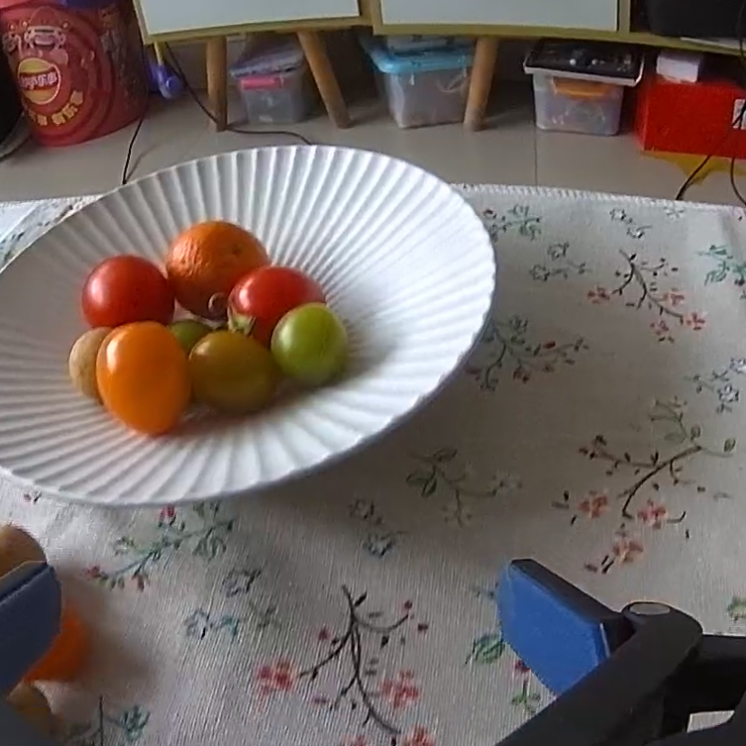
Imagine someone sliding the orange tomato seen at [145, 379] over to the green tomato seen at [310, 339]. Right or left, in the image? right
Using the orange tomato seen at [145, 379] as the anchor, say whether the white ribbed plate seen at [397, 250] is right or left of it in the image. right
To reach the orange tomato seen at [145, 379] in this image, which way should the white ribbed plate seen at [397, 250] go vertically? down
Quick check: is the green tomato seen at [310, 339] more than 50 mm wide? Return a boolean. false
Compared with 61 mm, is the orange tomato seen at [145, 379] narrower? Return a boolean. true
